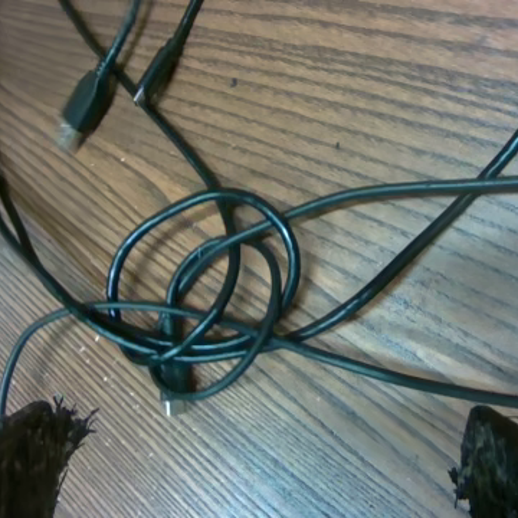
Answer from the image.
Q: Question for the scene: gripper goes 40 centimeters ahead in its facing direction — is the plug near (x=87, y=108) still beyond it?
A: No
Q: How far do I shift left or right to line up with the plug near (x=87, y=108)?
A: Something like 9.1 centimeters left.
